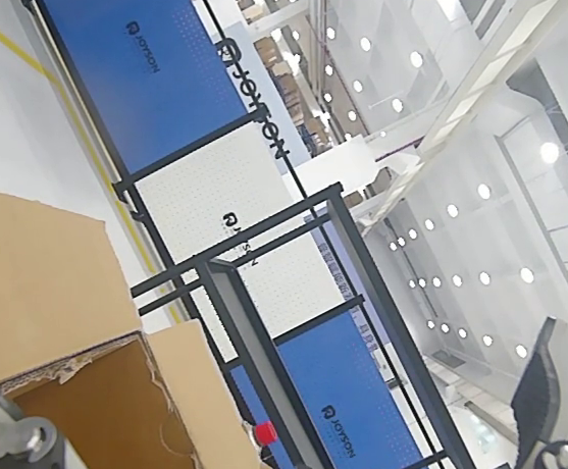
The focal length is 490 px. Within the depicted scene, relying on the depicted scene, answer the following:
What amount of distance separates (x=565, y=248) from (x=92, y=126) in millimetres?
5188

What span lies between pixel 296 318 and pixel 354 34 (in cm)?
478.6

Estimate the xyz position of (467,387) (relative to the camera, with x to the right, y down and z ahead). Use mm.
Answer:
(2473, 2048, 6252)

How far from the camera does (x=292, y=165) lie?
3253 mm

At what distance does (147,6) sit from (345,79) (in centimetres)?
372.2

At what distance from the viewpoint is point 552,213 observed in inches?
222.56

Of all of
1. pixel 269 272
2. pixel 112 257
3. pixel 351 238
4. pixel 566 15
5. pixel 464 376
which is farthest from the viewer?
pixel 464 376

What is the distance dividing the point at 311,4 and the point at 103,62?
3.75 meters

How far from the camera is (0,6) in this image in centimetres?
306.6

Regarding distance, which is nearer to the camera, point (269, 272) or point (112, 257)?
point (112, 257)

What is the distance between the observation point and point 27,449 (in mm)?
77

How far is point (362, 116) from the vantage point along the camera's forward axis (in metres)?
6.79

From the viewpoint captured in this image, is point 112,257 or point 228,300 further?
point 228,300

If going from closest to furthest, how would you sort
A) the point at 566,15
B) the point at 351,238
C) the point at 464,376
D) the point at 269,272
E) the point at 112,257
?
the point at 112,257, the point at 351,238, the point at 269,272, the point at 566,15, the point at 464,376

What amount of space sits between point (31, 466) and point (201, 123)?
11.213 ft

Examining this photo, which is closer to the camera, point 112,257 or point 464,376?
point 112,257

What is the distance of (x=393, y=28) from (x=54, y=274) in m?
6.53

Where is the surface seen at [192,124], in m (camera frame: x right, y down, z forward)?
(-0.604, -0.715, 3.376)

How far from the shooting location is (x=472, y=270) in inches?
264.28

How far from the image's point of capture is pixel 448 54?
18.533 ft

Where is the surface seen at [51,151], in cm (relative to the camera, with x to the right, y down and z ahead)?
(-125.4, -44.3, 275.0)

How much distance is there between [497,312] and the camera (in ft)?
21.70

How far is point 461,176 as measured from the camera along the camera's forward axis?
6687mm
